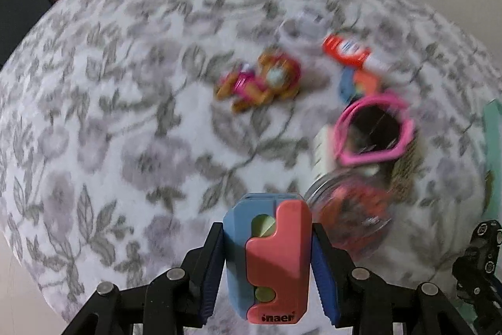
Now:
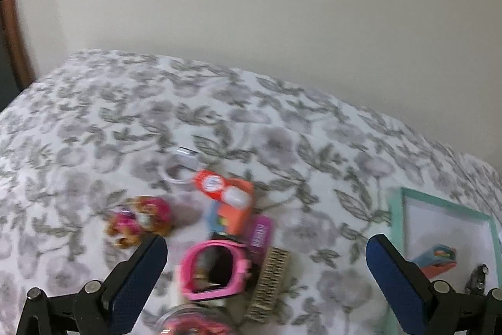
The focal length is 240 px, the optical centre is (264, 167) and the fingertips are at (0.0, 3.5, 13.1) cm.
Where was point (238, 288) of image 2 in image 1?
[403, 152]
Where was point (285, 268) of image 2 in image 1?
[416, 147]
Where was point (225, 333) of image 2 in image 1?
[385, 204]
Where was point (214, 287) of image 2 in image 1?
[374, 150]
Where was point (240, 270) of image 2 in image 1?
[409, 130]
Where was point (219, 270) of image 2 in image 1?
[380, 131]
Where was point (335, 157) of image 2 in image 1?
[439, 56]
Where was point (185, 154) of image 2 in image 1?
[306, 18]
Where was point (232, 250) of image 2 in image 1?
[397, 108]
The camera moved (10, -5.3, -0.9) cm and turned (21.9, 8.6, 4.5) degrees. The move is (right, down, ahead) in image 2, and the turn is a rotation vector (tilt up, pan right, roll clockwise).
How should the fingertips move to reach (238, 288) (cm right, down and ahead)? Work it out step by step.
In image 1: (403, 152)
Lens distortion: too large to triangulate
Estimated depth ≈ 17.3 cm
Right of the camera ≈ -2.1 cm
Down from the camera ≈ 9.6 cm
From the fingertips = (right, down, depth) − fingertips = (-2.1, 9.6, 17.3) − (0.0, 3.5, 13.1) = (-2.1, 6.1, 4.2) cm
Between the fingers? no
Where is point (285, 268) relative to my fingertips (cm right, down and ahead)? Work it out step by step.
In image 1: (416, 147)
Lens distortion: too large to triangulate
Estimated depth ≈ 22.8 cm
Right of the camera ≈ 2.1 cm
Down from the camera ≈ 10.2 cm
From the fingertips = (right, down, depth) − fingertips = (2.1, 10.2, 22.8) − (0.0, 3.5, 13.1) = (2.1, 6.7, 9.7) cm
Between the fingers? no
